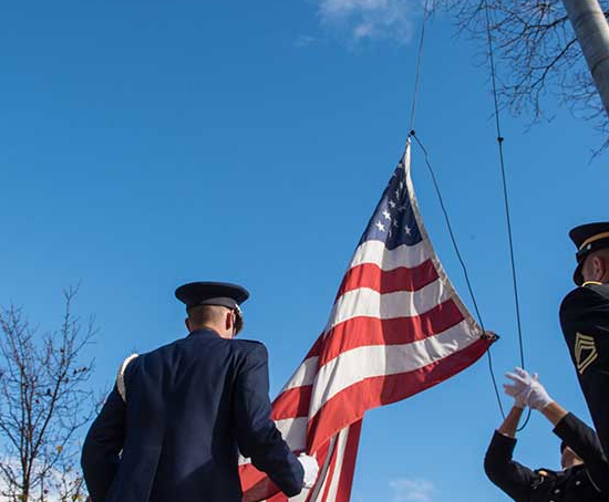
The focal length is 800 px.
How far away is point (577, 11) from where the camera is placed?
4389 mm

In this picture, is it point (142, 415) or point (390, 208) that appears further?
point (390, 208)

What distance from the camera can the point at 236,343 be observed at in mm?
3566

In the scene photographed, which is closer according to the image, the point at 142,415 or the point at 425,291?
the point at 142,415

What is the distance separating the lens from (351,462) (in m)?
4.92

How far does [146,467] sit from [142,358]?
593 mm

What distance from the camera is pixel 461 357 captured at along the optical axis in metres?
5.24

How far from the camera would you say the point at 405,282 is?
592 cm

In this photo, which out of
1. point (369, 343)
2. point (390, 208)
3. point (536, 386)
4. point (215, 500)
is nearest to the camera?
point (215, 500)

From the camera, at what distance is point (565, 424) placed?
3.65m

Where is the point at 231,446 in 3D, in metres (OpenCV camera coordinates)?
(-0.31, 0.82, 3.36)

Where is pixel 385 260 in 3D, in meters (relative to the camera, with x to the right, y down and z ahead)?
(0.62, 0.07, 6.10)

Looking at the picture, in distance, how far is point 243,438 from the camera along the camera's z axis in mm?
3300

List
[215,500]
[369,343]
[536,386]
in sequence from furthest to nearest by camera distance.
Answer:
[369,343]
[536,386]
[215,500]

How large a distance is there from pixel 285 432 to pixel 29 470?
349 inches

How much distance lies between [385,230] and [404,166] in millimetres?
716

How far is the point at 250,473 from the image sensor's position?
189 inches

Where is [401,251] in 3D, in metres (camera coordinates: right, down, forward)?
(0.74, 0.00, 6.15)

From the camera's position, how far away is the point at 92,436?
3.45m

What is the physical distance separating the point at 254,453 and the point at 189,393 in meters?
0.37

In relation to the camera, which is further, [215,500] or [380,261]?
[380,261]

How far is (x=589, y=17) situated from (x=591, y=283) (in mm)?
1923

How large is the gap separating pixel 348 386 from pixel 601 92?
2.35 meters
